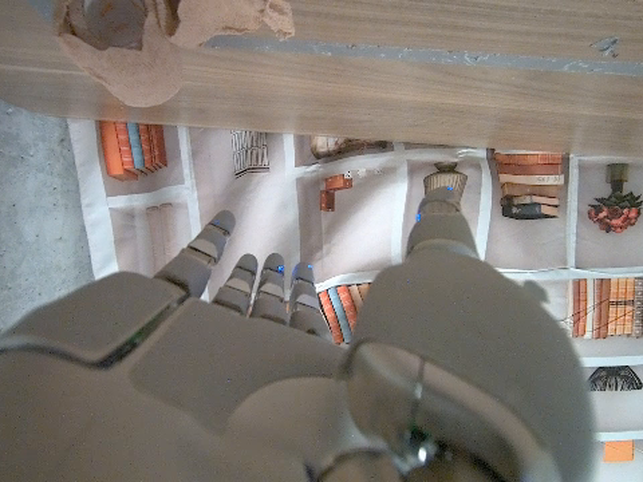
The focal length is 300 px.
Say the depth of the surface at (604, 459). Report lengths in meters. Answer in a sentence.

In this image, the depth of the surface at (604, 459) is roughly 0.609 meters.

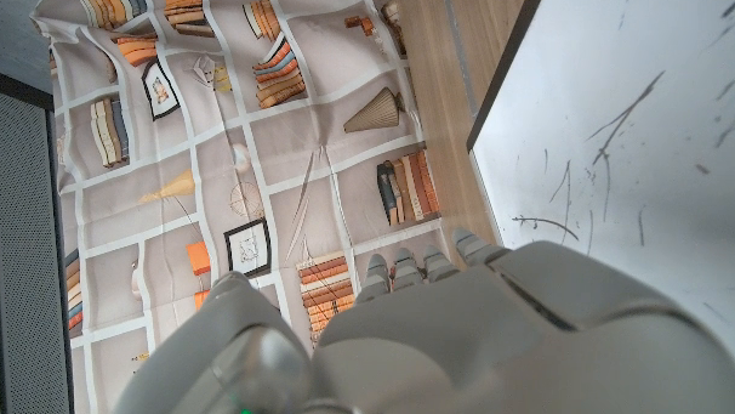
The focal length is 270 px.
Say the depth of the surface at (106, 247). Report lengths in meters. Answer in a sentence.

In this image, the depth of the surface at (106, 247) is roughly 0.596 meters.

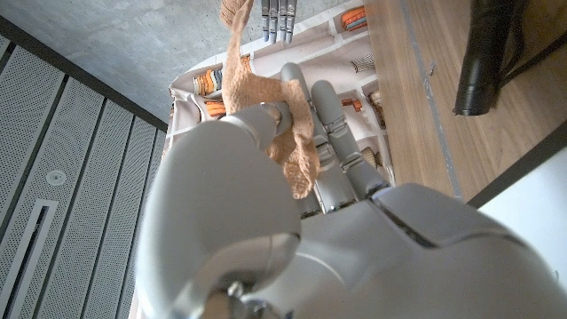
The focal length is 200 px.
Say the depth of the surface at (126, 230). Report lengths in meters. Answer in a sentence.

In this image, the depth of the surface at (126, 230) is roughly 1.260 meters.

